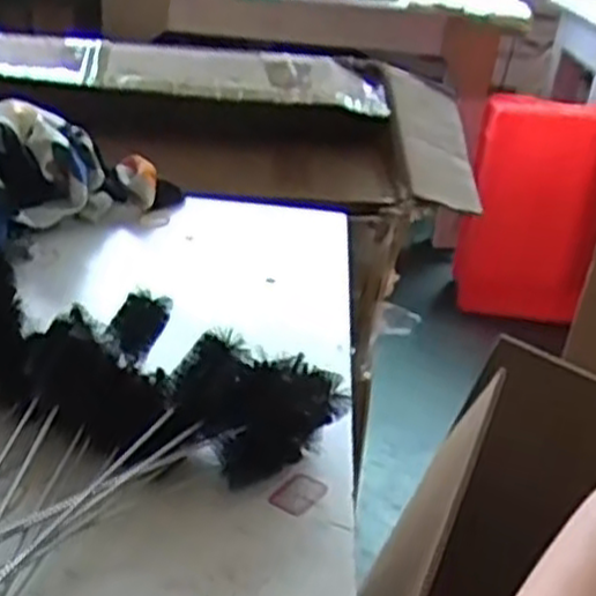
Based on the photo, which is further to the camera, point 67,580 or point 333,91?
point 333,91

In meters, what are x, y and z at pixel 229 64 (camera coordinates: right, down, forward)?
(-0.096, -0.320, 1.189)

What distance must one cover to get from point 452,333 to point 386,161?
1262mm

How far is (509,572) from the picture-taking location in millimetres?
1224

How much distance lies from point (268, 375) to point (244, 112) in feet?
2.227

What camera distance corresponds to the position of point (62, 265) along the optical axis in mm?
789

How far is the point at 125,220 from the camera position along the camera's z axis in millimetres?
880

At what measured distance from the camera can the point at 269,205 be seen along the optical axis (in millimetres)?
932

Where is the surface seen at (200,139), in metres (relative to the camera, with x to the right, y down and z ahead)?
(-0.133, -0.214, 1.164)

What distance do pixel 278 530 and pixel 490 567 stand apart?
2.721ft

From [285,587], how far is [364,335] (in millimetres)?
628

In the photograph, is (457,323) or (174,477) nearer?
(174,477)

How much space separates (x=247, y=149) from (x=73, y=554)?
0.792 meters

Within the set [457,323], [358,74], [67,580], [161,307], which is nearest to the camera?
[67,580]

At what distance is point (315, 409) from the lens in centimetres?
52.4

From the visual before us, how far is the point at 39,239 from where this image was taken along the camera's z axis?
2.650 ft

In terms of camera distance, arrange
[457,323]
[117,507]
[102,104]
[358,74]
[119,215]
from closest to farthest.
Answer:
[117,507], [119,215], [102,104], [358,74], [457,323]

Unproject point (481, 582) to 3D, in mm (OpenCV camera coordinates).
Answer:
(261, 408, 1223)

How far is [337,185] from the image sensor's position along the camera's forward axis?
1.164 meters

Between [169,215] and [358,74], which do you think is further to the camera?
[358,74]

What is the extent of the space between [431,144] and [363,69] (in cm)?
16.6

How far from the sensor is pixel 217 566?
1.459 feet

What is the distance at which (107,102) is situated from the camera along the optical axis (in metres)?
1.133
